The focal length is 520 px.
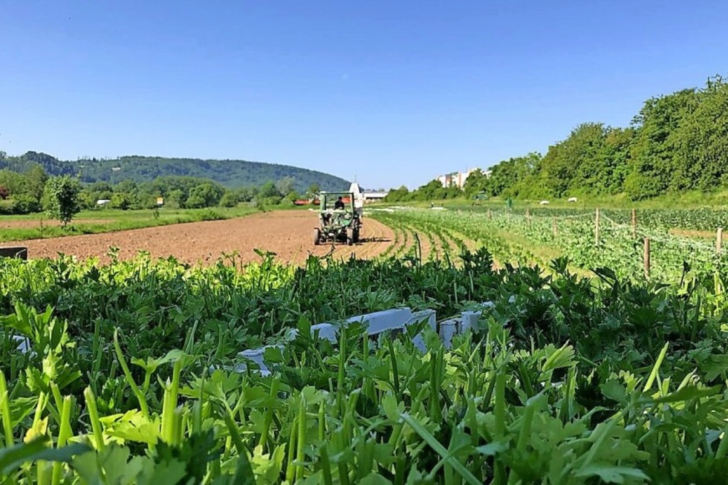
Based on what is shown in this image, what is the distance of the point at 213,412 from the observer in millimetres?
819

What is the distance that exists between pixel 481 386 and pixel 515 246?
68.1 feet

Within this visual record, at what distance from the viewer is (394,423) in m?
0.71

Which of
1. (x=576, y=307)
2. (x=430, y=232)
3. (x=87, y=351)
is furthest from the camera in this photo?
(x=430, y=232)

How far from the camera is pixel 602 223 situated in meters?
21.9

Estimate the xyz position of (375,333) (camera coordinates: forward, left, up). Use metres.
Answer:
(1.75, -0.04, -0.31)

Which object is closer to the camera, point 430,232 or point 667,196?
point 430,232

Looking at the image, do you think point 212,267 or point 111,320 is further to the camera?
point 212,267

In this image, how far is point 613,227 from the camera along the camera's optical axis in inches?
750

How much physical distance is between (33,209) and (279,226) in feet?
160

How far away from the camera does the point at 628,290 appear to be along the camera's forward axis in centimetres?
178

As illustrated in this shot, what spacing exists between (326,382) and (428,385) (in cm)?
21

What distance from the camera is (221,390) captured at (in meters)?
0.78

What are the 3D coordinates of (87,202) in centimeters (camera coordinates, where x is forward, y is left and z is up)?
(7612, 4071, 590)

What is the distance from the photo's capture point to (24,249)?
16.3ft

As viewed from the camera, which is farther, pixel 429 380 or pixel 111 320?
pixel 111 320

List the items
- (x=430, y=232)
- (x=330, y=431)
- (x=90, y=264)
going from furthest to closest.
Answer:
(x=430, y=232) → (x=90, y=264) → (x=330, y=431)

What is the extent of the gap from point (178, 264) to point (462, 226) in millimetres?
32983

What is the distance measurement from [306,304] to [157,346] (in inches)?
24.8

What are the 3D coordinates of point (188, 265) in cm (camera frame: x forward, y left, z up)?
(329, 112, -15)

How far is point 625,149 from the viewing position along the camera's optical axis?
71.2 meters

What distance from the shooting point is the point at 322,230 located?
76.1 feet

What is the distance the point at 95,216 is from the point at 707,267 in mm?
76266
